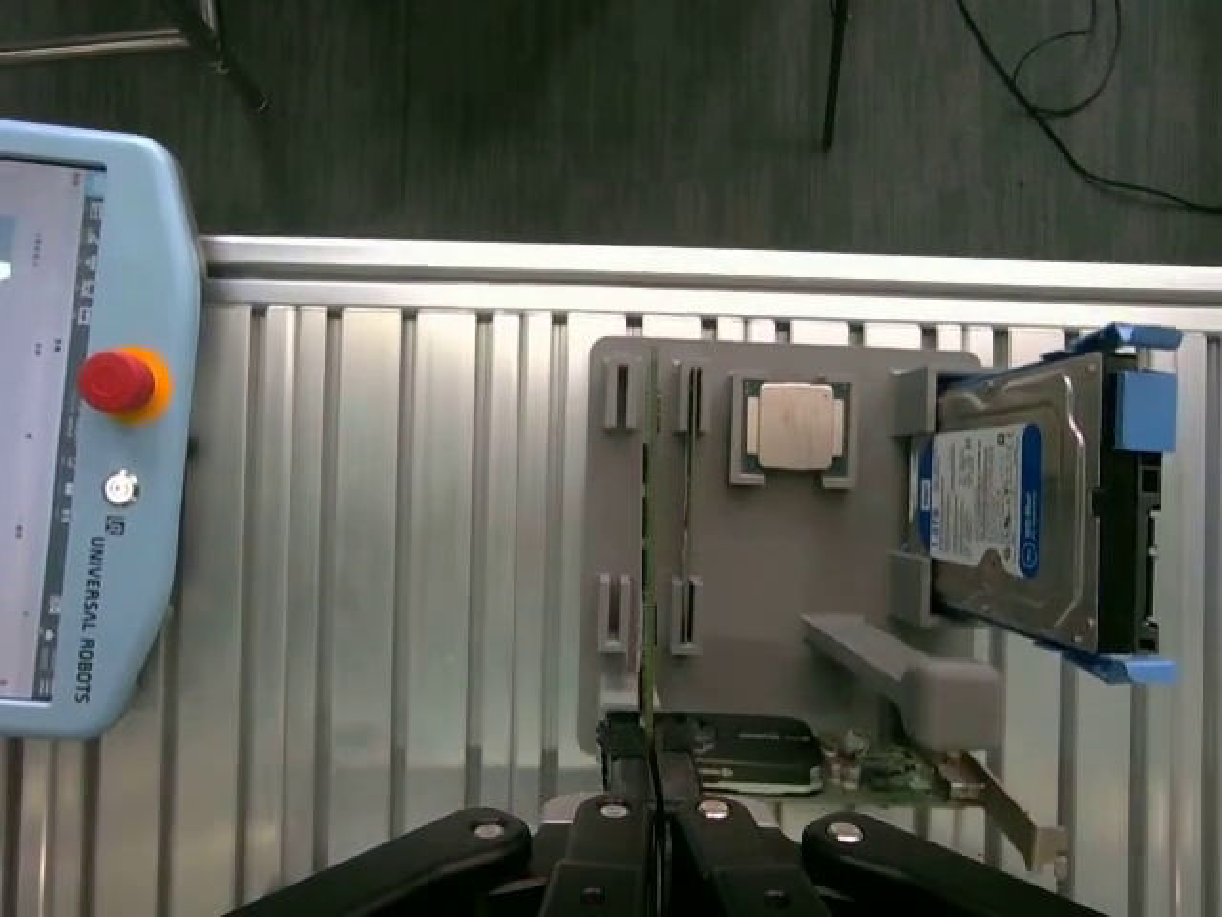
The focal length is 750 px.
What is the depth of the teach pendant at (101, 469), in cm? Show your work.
Real span: about 29.4 cm
Endpoints: (101, 130), (101, 732)
Apparent span = 732 - 130 = 602 px
Depth = focal length * real span / apparent span = 750 * 29.4 / 602 = 36.6 cm
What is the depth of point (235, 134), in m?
1.231
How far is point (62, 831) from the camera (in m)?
0.385
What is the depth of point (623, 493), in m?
0.389
